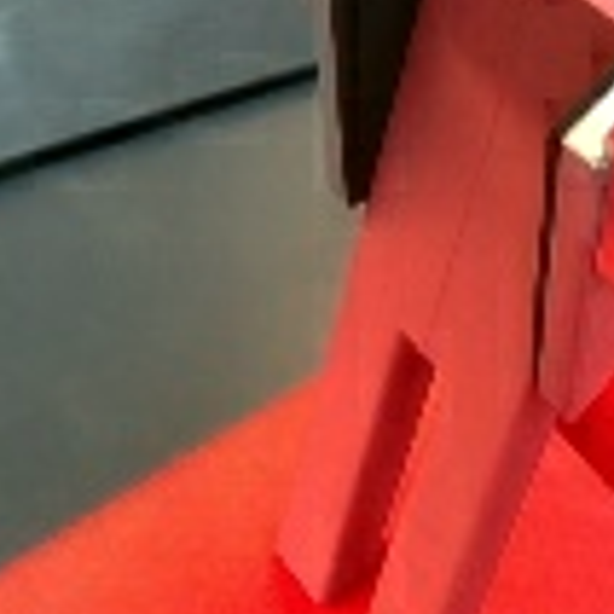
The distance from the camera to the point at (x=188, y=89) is 37.8 centimetres.
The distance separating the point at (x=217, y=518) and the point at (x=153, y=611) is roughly 2.1 centimetres.
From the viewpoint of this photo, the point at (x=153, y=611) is 17.9 centimetres away.
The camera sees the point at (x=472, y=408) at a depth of 14.2 centimetres.
